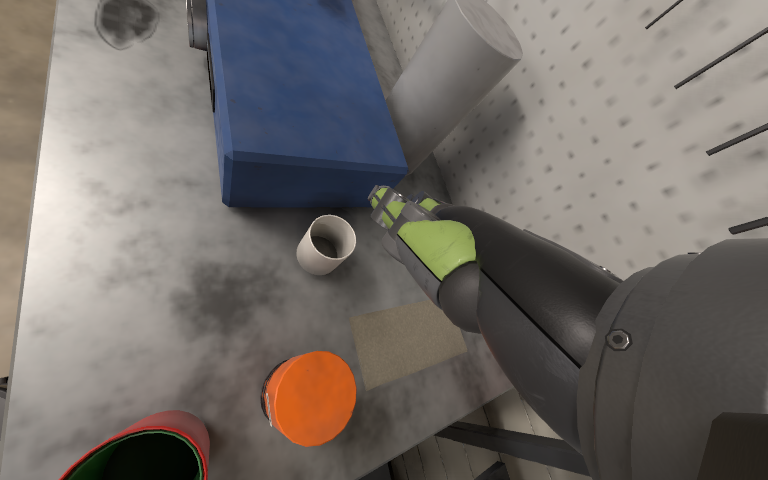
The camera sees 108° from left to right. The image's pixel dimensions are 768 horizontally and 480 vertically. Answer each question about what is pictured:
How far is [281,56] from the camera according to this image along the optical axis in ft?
1.369

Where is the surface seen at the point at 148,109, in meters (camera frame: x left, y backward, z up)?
(0.355, -0.421, 0.197)

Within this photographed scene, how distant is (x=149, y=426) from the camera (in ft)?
0.670

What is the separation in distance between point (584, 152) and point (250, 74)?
510 mm

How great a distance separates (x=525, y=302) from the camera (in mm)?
66

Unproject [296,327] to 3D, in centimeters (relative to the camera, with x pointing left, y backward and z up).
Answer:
(12.6, -40.2, -12.6)

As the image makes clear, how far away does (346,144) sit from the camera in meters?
0.411

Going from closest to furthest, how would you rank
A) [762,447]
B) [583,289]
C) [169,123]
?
1. [762,447]
2. [583,289]
3. [169,123]

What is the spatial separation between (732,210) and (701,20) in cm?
23.0

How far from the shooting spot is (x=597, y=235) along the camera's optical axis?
437 millimetres

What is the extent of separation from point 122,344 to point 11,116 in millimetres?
1439

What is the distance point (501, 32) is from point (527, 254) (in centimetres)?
48.9

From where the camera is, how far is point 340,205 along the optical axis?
50.4 cm

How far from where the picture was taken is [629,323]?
1.90 inches

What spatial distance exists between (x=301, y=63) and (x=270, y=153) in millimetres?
190

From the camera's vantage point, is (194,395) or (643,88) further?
(643,88)

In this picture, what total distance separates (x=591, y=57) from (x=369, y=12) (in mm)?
699

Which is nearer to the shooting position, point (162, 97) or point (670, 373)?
point (670, 373)

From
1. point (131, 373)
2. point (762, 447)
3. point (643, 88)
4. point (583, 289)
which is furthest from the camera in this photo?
point (643, 88)

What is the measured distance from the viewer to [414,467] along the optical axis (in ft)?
3.453

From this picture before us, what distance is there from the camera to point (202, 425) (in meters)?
0.295

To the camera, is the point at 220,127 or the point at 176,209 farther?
the point at 176,209

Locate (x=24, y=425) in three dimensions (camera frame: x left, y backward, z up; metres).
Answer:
(0.330, -0.256, -0.170)
